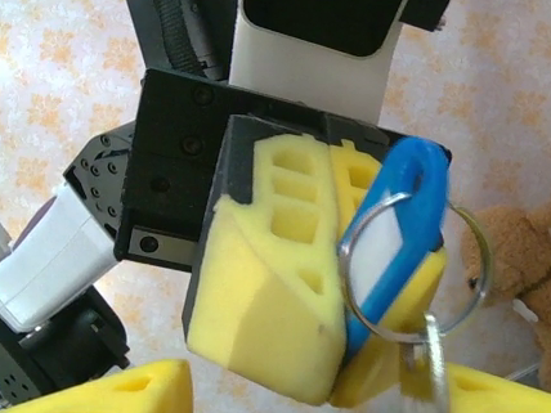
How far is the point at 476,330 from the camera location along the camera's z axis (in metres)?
0.723

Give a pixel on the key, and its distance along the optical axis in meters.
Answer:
[430, 396], 0.081 meters

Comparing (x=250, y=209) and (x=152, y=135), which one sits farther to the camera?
(x=152, y=135)

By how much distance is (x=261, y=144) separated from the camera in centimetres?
12.1

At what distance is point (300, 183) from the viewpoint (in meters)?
0.114

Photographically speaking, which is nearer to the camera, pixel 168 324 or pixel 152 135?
pixel 152 135

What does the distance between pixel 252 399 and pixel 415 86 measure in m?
0.521

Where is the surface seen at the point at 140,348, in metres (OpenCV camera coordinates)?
(-0.201, 0.212, 0.771)

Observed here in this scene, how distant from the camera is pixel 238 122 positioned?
4.94 inches

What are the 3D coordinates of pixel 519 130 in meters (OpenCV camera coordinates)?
(0.334, -0.104, 0.669)

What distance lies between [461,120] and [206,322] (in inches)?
25.54

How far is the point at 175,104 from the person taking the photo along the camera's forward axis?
143 mm

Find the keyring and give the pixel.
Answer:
(398,230)

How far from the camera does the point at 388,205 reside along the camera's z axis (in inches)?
3.19

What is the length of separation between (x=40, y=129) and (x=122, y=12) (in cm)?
20.9

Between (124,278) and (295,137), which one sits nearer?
(295,137)

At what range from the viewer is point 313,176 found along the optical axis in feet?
0.384

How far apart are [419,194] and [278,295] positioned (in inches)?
1.22

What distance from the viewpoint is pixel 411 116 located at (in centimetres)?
68.1
